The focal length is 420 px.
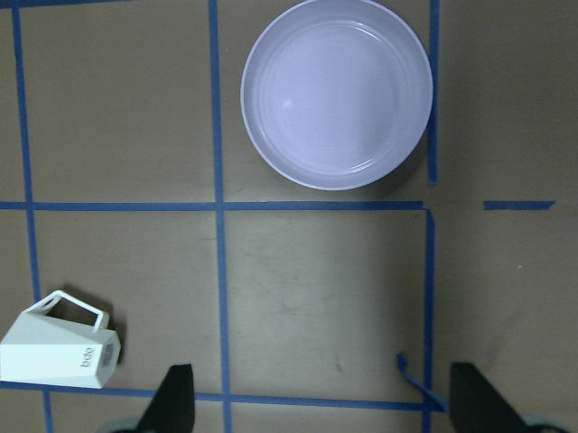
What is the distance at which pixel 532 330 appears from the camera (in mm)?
469

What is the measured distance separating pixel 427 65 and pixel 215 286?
13.42 inches

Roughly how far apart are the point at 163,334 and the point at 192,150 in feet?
0.752

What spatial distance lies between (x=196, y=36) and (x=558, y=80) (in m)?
0.393

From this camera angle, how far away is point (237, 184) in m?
0.485

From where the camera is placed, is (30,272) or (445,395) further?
(30,272)

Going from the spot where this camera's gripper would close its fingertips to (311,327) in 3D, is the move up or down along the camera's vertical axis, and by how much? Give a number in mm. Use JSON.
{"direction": "down", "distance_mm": 75}

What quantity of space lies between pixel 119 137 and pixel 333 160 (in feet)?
0.831

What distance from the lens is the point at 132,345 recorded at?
1.713ft

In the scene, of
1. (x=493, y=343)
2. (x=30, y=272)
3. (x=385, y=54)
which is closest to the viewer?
(x=385, y=54)

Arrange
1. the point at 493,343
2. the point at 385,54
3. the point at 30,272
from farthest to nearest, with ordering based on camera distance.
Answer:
the point at 30,272 → the point at 493,343 → the point at 385,54

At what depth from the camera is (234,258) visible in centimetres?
49.6

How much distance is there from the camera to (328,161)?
467 millimetres

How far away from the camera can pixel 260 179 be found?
1.580 feet

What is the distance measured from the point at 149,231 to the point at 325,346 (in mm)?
252

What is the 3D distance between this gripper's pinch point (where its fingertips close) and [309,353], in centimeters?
35.5

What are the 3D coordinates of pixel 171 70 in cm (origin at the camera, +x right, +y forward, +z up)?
(-13.9, 47.7, 16.6)

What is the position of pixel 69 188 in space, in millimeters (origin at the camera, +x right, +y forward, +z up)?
(-272, 507, 33)

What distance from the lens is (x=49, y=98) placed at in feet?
1.628

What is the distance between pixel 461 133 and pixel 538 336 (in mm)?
244

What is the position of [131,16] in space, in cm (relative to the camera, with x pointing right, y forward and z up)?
(-18.4, 47.4, 22.7)

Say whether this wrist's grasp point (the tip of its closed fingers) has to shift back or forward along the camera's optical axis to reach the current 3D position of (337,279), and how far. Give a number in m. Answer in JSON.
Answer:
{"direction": "forward", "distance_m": 0.325}

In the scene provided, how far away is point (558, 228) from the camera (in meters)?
0.454

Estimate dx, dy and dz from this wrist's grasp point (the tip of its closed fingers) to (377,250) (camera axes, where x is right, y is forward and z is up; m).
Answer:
(0.084, 0.316, 0.019)

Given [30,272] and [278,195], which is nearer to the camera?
[278,195]

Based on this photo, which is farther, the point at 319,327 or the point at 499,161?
the point at 319,327

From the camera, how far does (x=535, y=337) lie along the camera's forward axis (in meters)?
0.470
